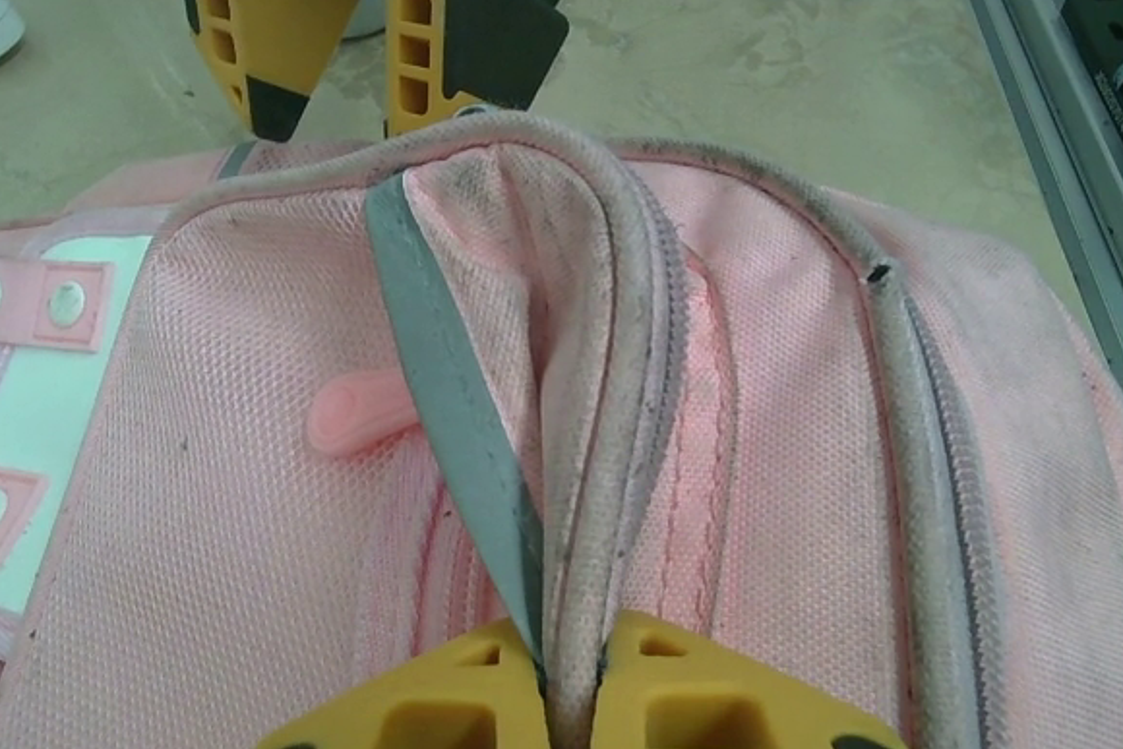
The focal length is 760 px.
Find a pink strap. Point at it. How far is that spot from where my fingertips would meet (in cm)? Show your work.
Where the fingertips would meet: at (565, 647), depth ≈ 9.4 cm
Pink strap: at (45, 304), depth ≈ 23.1 cm
Forward = object depth - fingertip depth = 23.1 - 9.4 = 13.7 cm
Right of the fingertips ≈ -15.9 cm
Down from the fingertips ≈ -5.5 cm
Straight-line distance = sqrt(forward^2 + right^2 + down^2) = sqrt(13.7^2 + (-15.9)^2 + (-5.5)^2) = 21.7 cm
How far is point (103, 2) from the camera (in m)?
0.538
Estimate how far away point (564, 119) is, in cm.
39.9
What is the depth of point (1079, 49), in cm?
39.3
